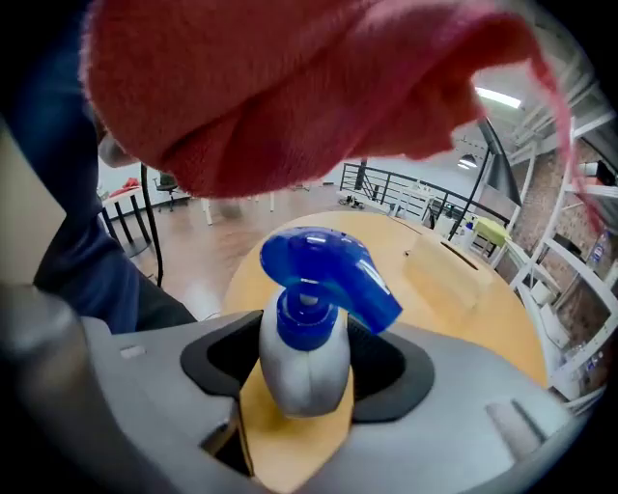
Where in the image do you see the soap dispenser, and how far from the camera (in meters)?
(301,362), 0.076 meters

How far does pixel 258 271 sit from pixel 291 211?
245.1 centimetres

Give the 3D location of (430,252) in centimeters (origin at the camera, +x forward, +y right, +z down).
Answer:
(32.9, 33.7, 2.7)

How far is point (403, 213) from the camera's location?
110.57 inches

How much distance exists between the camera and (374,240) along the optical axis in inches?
18.82

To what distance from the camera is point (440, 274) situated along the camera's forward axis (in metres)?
0.290

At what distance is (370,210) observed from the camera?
10.277ft

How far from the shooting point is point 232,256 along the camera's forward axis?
153.7cm

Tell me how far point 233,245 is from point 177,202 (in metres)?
2.744

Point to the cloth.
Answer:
[290,88]

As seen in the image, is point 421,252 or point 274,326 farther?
point 421,252

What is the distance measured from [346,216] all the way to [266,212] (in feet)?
7.086

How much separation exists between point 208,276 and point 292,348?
154.0 centimetres

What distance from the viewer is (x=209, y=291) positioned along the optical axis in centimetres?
111.3

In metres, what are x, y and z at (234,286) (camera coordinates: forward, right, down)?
(0.276, -0.150, 0.090)

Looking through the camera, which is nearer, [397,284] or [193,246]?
[397,284]

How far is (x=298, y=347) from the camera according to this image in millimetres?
79

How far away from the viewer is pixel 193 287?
1.123 metres

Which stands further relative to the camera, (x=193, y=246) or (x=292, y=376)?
(x=193, y=246)
